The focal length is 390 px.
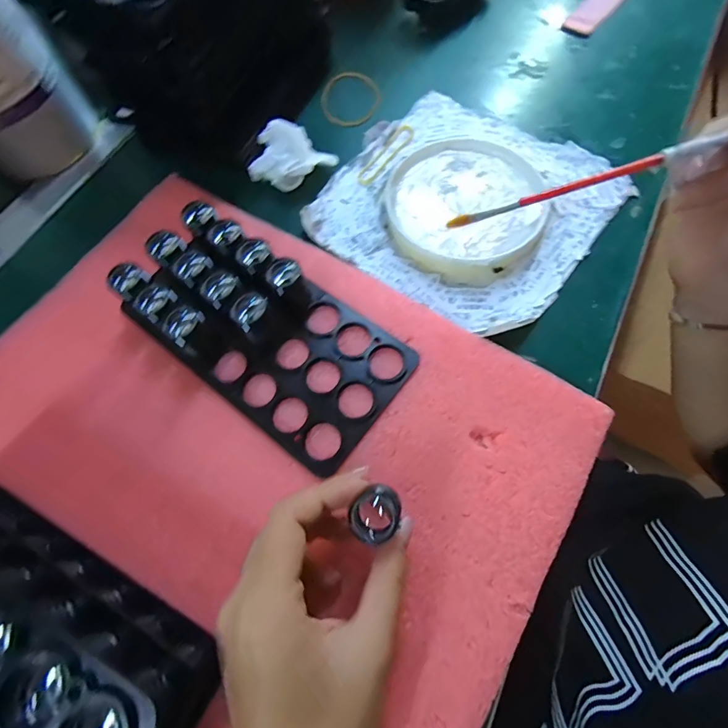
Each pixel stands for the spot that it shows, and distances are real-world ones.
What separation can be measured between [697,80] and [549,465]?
1.266 ft

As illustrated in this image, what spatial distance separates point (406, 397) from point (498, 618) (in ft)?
0.414

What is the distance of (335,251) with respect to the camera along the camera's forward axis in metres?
0.300

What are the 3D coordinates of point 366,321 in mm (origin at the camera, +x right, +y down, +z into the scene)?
(1, -29, 264)

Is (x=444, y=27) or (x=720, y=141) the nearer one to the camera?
(x=720, y=141)

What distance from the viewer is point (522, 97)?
35.6 cm

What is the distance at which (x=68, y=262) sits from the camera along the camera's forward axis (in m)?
0.374

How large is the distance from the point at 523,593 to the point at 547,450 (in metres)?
0.078

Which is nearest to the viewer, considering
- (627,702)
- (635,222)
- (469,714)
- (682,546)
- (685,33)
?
(469,714)

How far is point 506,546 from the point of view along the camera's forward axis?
8.35 inches

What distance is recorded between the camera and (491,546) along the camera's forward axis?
0.213 m

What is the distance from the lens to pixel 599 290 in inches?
11.05

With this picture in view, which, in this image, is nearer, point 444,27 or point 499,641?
point 499,641

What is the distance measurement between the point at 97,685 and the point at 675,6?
2.198ft

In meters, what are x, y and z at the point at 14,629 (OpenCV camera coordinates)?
(-0.130, 0.099, 0.145)

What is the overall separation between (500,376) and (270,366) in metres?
0.149

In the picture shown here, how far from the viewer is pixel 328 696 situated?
0.473 feet

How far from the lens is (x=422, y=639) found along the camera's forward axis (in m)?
0.197

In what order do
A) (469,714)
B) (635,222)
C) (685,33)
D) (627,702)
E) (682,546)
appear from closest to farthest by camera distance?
1. (469,714)
2. (627,702)
3. (682,546)
4. (635,222)
5. (685,33)

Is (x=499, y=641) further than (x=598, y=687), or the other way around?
(x=598, y=687)

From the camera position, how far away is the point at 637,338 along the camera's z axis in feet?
1.520

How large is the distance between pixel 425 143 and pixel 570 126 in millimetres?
128

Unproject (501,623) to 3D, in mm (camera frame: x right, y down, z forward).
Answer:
(70, 132, 199)
